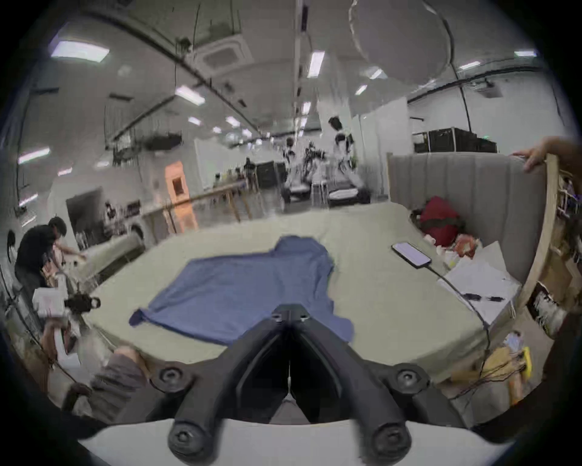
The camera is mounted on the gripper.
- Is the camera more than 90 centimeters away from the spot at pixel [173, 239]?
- Yes.
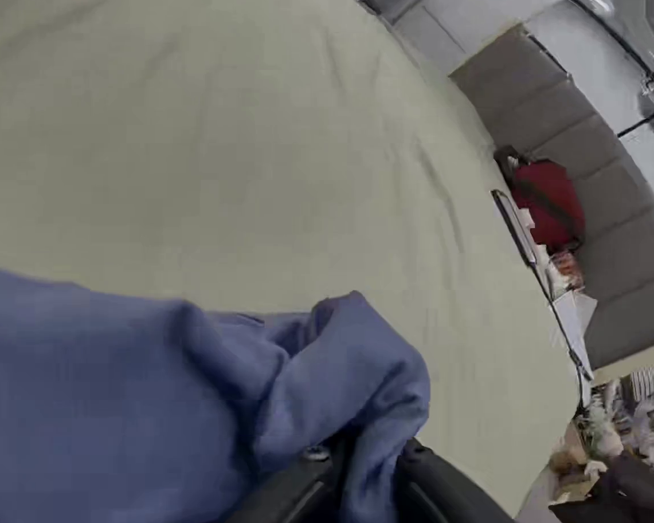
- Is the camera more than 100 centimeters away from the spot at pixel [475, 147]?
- No.
